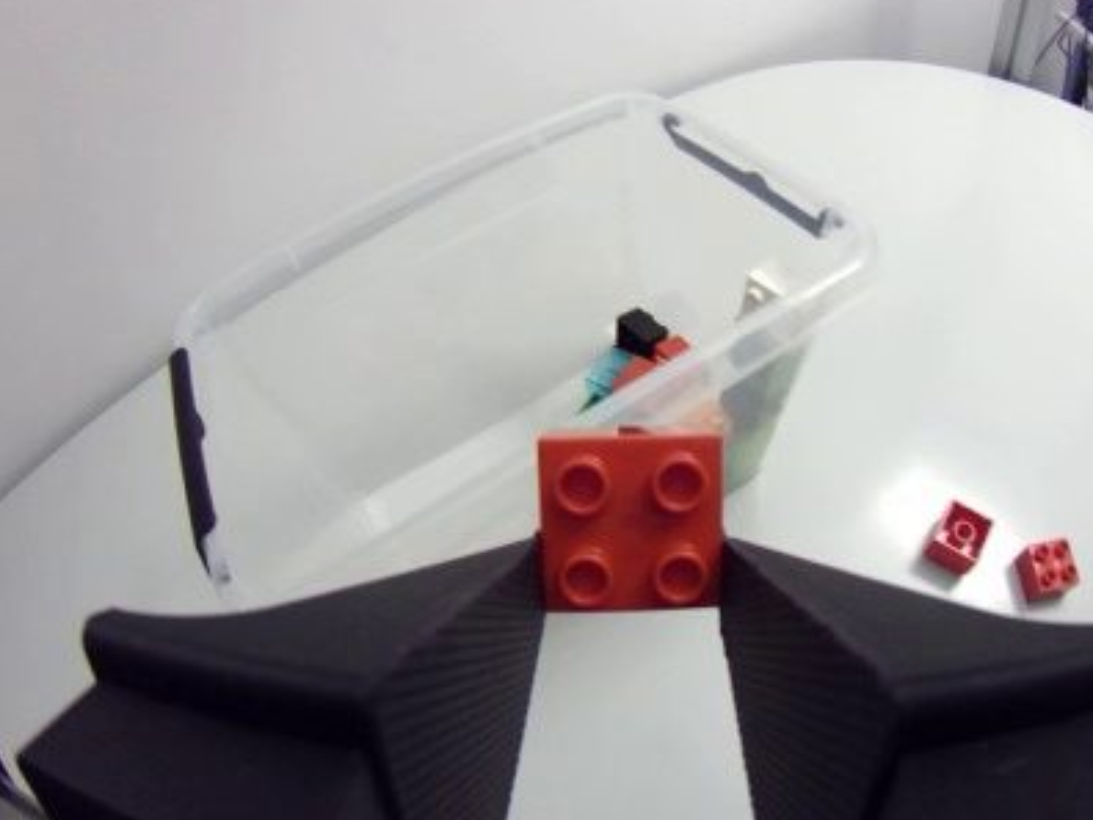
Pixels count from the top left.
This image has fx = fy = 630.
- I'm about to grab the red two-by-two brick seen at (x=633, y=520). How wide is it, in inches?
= 1.2
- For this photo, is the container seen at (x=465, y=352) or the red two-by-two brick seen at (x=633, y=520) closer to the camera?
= red two-by-two brick
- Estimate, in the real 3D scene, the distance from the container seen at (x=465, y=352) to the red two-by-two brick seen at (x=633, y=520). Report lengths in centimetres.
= 27.9
